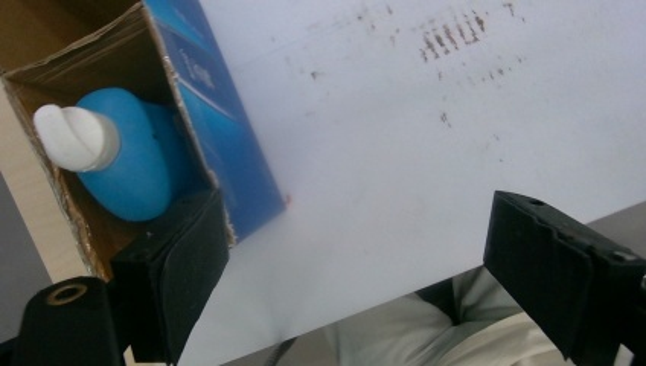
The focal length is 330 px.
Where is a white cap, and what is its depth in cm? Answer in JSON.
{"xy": [73, 138], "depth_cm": 16.1}
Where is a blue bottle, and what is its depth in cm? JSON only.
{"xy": [130, 163], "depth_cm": 19.0}
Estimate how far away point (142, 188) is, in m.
0.199
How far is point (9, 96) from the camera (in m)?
0.196
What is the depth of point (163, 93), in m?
0.314
